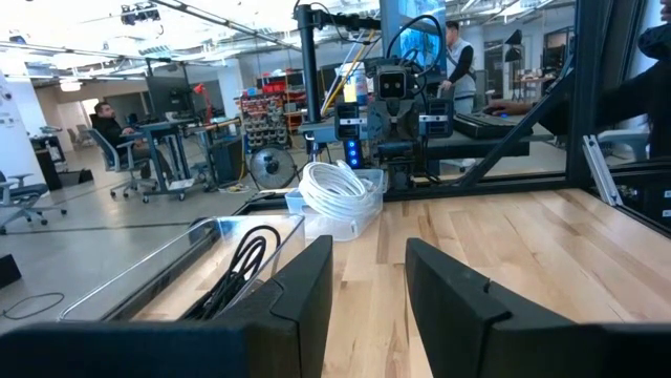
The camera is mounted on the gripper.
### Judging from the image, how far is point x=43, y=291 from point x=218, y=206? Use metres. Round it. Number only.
1.2

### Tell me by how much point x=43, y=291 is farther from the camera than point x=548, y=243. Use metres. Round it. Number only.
1.6

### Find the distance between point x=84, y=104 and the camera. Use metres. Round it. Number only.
4.3

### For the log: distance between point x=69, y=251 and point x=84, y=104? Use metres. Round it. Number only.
2.7

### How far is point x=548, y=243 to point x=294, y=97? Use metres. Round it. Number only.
3.6

